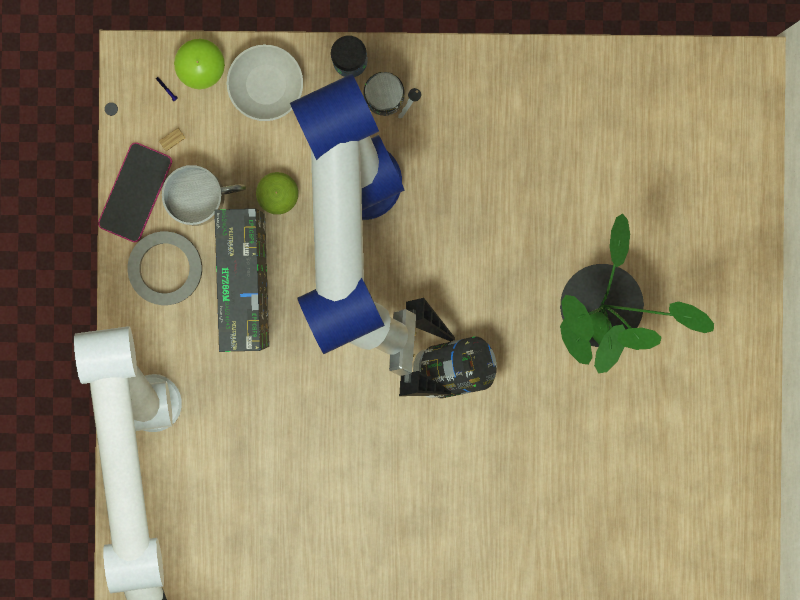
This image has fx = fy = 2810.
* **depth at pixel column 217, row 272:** 400 cm
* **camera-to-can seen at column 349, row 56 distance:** 414 cm
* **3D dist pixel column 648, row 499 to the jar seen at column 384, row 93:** 74 cm
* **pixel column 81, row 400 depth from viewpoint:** 515 cm
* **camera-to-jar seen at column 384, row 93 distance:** 417 cm
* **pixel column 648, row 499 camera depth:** 427 cm
